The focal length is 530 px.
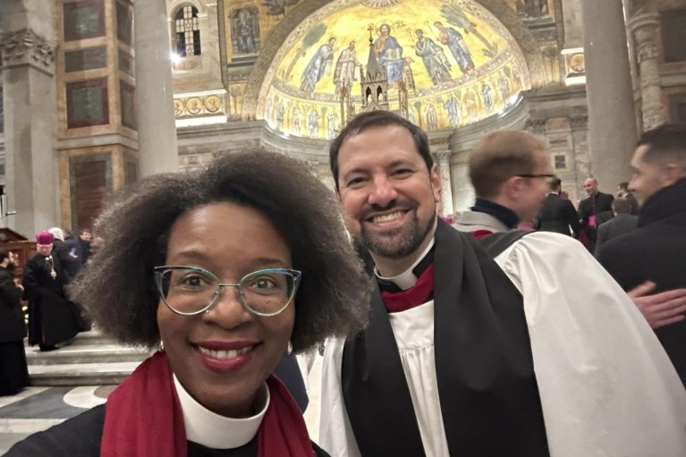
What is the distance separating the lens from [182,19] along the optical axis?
19.6 m

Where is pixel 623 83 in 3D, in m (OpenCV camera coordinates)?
(4.79, -2.47, 8.97)

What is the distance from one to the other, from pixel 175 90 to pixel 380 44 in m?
8.58

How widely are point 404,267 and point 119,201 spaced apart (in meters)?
0.89

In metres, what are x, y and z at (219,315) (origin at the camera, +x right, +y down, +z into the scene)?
(-0.25, 0.18, 1.07)

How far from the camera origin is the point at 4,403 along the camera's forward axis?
546cm

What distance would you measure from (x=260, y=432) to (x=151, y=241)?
507mm

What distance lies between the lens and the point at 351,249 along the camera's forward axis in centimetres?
142

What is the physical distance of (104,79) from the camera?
1109 cm

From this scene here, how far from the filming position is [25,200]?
35.3ft

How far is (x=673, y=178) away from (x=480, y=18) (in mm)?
18630

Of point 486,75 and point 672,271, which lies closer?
point 672,271

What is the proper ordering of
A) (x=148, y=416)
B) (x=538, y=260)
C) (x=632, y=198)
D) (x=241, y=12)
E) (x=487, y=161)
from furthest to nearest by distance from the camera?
(x=241, y=12)
(x=632, y=198)
(x=487, y=161)
(x=538, y=260)
(x=148, y=416)

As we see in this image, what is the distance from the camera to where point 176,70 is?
1914 cm

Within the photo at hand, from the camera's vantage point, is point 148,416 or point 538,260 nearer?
point 148,416

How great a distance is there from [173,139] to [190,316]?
32.4 feet

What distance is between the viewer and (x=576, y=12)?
1728cm

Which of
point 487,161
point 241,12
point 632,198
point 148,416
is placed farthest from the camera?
point 241,12

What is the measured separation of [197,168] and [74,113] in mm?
11621

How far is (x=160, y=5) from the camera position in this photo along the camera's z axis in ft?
33.5

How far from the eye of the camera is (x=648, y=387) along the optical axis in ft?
4.47

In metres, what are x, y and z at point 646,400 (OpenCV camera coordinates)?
(0.78, 0.44, 1.36)

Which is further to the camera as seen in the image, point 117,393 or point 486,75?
point 486,75
